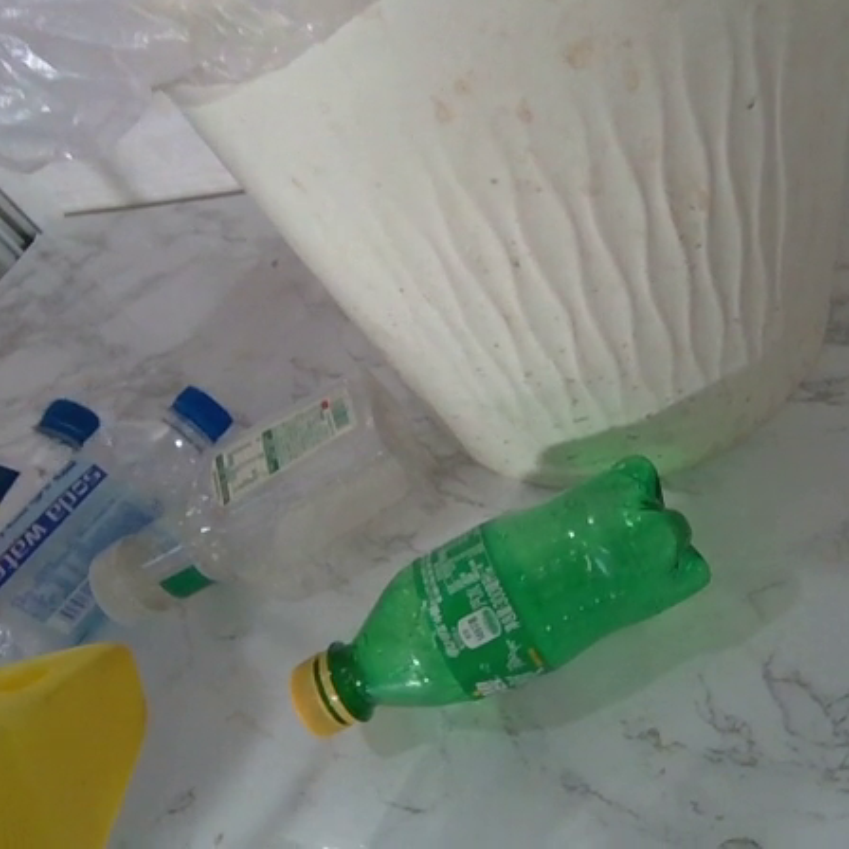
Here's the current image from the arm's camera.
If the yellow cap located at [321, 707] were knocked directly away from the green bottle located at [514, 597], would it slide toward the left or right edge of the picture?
left

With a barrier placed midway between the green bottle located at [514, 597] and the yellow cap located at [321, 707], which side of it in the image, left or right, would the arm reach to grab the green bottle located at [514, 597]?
right

